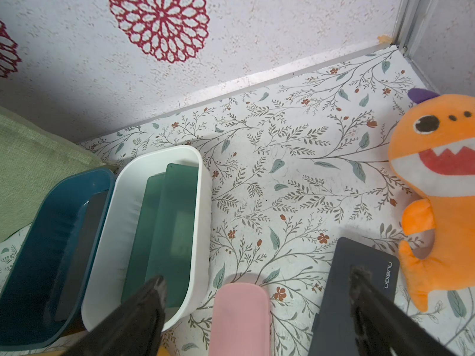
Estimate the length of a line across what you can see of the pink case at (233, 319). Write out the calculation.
Actual size ≈ 7.6 cm
Endpoints: (212, 319), (269, 319)
Apparent size = 269 - 212 = 57 px
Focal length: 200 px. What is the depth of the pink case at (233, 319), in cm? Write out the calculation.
Distance = focal length × actual size / apparent size = 200 × 7.6 / 57 = 26.7 cm
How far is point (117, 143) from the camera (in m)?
0.499
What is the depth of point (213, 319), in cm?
26.5
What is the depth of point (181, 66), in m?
0.452
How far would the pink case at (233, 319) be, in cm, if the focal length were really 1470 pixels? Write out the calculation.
Distance = focal length × actual size / apparent size = 1470 × 7.6 / 57 = 196.0 cm
